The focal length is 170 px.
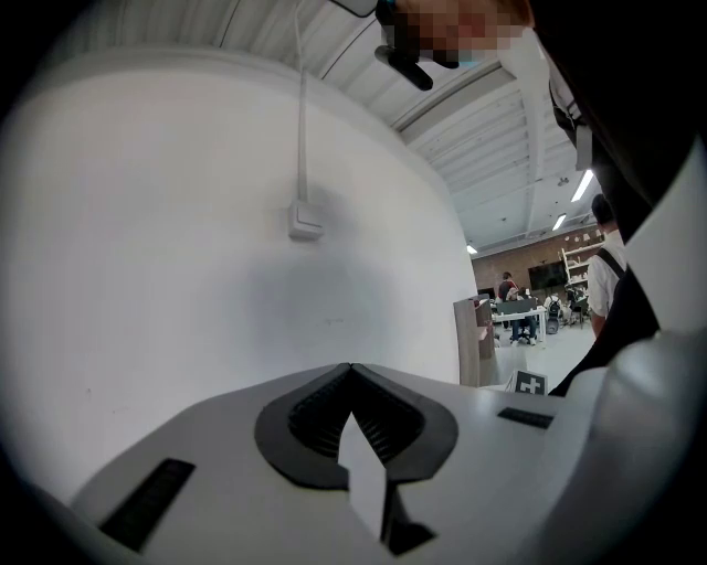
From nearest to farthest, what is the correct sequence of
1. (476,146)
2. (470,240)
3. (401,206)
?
1. (401,206)
2. (476,146)
3. (470,240)

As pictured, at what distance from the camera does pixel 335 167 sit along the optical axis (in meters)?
0.547

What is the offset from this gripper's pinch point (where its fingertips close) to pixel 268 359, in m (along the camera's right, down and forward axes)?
(-0.179, 0.110, 0.200)

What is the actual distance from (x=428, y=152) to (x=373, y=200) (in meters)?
1.477

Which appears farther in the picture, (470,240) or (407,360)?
(470,240)

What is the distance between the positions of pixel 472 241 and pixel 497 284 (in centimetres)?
164.6

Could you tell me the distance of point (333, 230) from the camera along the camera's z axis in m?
0.483

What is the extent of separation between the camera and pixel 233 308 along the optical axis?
11.36 inches

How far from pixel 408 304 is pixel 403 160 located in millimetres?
1038

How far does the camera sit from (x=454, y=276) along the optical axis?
1.117 meters

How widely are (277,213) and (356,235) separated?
256 mm

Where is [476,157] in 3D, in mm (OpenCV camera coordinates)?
(1455, -1442, 1392)

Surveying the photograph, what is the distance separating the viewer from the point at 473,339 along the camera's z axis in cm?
87.1

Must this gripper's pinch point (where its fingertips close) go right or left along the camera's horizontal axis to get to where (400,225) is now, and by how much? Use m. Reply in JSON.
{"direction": "right", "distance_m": 0.223}

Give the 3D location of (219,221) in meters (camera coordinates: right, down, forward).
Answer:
(-0.285, -0.130, 0.294)

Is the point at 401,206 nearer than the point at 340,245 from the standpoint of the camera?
No

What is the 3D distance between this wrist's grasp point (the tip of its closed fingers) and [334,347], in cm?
32.6

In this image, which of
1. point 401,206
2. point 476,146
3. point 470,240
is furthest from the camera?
point 470,240

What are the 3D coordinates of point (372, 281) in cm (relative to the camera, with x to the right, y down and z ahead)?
(7.1, 0.3, 54.5)

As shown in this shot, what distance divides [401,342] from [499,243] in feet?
18.704

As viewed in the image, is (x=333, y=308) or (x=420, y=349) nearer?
(x=333, y=308)

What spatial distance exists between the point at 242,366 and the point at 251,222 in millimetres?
313

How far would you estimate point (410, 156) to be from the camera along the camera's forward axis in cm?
115.7

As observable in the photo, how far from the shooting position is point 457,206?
7.910ft

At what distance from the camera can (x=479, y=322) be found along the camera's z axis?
3.686 ft

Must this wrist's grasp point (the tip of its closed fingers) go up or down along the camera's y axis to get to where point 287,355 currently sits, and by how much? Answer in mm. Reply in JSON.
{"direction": "down", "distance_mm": 111}

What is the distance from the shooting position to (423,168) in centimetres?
130.5
